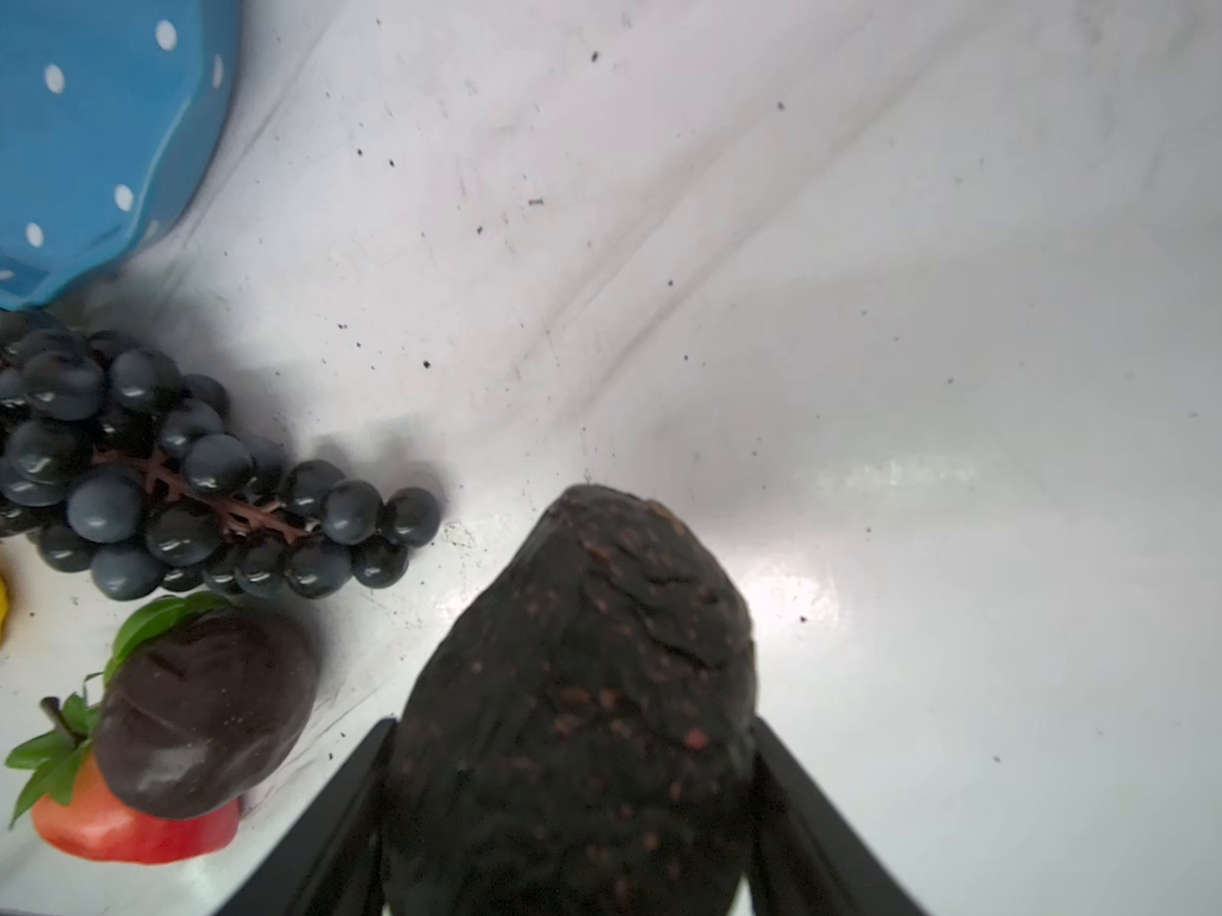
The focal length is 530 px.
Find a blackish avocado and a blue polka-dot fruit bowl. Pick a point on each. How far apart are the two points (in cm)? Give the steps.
Blackish avocado: at (572, 826), depth ≈ 6.2 cm
Blue polka-dot fruit bowl: at (23, 123), depth ≈ 17.5 cm
Difference across the image ≈ 23.0 cm
Depth difference = 17.5 - 6.2 = 11.3 cm
Straight-line distance = √(difference across the image² + depth difference²) = √(23.0² + 11.3²) = 25.6 cm
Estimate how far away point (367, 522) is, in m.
0.155
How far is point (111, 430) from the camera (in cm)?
16.4
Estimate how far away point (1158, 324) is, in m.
0.123
